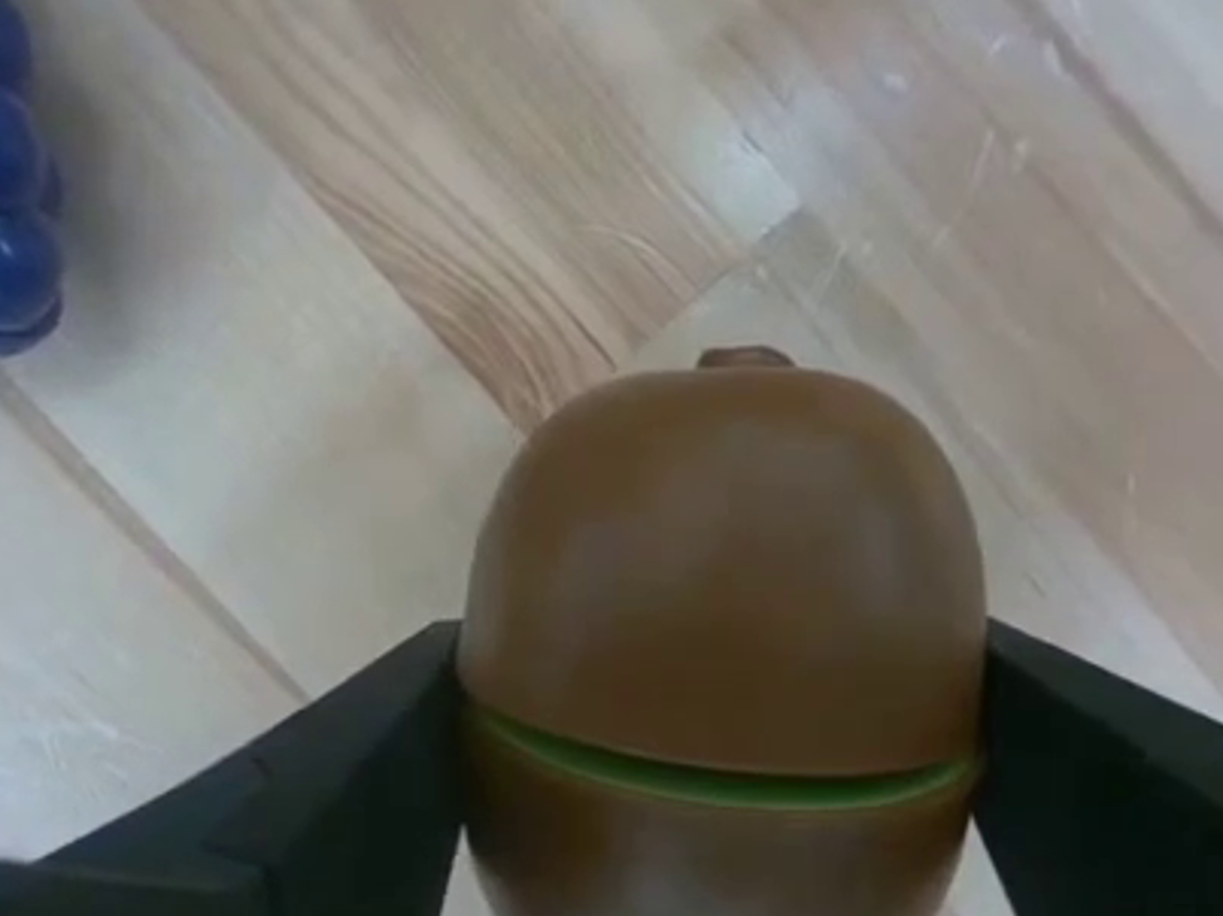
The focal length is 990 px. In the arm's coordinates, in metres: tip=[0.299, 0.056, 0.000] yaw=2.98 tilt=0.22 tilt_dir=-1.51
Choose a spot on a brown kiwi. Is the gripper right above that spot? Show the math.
Brown kiwi: pixel (723, 705)
Where the gripper would land: (712, 654)
Error right in the image ≈ -0.001 m
Error up in the image ≈ 0.006 m, after correcting for the viewing angle (in raw pixels, the point is below the landing spot)
Image right, in the arm's axes = (cos(yaw), sin(yaw)) = (cos(2.98), sin(2.98)) = (-0.987, 0.161)
Image up, in the arm's axes = (-sin(yaw), cos(yaw)) = (-0.161, -0.987)
Move = error right × image right + error up × image up = -0.001 × (-0.987, 0.161) + 0.006 × (-0.161, -0.987) = (0.000, -0.006) m
Target = tip + move = (0.299, 0.056) + (0.000, -0.006) = (0.299, 0.050) m
Length of the move = √(0.000² + (-0.006)²) = 0.006 m
Lined up (within 0.02 m)? 0.006 < 0.02, so yes
